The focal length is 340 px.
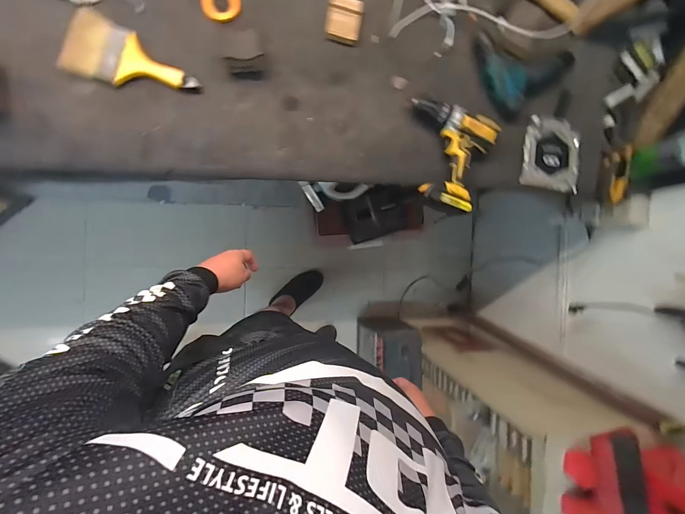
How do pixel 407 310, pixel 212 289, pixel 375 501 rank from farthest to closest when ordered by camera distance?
pixel 407 310 → pixel 212 289 → pixel 375 501

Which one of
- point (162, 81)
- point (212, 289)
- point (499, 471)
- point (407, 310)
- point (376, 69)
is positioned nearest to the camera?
point (212, 289)

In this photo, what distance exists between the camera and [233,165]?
2.217ft

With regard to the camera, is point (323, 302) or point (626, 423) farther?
point (323, 302)

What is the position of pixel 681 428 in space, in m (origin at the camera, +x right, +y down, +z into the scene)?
(0.704, 0.356, 0.699)

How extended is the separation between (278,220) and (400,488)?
4.276 feet

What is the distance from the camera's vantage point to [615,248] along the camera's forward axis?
874mm

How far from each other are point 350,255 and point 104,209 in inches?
38.62

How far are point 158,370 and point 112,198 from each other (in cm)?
117.7

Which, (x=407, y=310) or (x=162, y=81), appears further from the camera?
(x=407, y=310)

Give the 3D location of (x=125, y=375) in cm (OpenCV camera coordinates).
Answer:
(-20.7, 11.3, 32.0)

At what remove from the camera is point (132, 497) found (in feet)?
0.469

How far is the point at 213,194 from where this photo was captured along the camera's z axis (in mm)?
1373

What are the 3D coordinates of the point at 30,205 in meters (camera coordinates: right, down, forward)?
(-1.136, -0.188, 1.223)

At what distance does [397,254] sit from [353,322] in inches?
14.27

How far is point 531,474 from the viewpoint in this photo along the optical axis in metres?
0.692

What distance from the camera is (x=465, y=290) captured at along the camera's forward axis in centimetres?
164.5

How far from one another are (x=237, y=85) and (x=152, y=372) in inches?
21.35

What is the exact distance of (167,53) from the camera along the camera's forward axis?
2.051ft

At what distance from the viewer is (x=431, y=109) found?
0.680 m

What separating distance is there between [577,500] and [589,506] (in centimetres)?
1.9

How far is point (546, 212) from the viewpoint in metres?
1.120

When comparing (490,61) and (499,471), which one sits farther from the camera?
(499,471)
